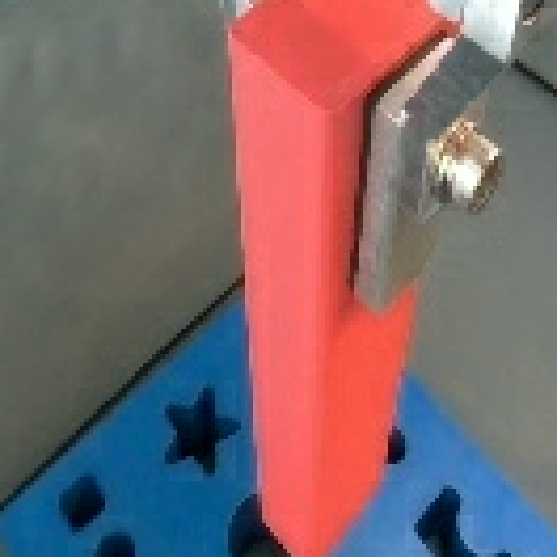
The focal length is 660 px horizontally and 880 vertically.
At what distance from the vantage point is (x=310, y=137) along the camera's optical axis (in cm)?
11.6

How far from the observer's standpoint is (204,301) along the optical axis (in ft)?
1.59

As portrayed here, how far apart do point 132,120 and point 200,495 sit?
198 mm

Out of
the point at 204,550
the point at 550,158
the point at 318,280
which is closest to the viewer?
the point at 318,280

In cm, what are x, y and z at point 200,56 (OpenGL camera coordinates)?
(-5.5, 11.6, -47.6)

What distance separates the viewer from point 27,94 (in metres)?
0.42

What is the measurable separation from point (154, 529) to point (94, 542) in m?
0.03

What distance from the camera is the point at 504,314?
487 mm

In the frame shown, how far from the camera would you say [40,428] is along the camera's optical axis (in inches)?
16.71

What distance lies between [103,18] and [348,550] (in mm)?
295

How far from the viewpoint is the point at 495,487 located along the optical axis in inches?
14.30

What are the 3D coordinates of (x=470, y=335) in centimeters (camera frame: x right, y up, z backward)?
(14.0, -3.1, -47.8)

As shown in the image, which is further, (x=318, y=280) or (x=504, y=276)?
(x=504, y=276)

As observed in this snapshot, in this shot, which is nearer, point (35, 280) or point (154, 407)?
point (154, 407)

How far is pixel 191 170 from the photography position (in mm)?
477

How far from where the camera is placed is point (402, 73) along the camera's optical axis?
121mm

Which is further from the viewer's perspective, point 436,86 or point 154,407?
point 154,407

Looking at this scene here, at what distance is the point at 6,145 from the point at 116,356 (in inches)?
4.77

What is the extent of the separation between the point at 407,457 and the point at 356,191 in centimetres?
26.9

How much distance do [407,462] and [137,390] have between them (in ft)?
0.64

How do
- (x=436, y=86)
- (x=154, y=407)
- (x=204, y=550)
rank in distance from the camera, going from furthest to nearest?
(x=154, y=407)
(x=204, y=550)
(x=436, y=86)

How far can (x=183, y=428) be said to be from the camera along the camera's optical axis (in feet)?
1.32

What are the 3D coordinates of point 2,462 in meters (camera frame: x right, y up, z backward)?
(-0.174, -0.087, -0.412)
